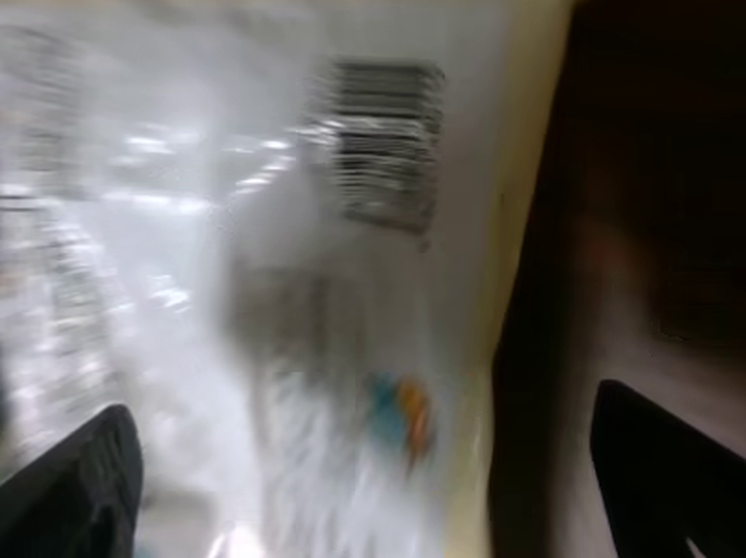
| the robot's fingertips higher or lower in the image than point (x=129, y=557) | higher |
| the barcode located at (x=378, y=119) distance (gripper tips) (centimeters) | 5.1 |
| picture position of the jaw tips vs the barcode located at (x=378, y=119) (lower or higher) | lower |
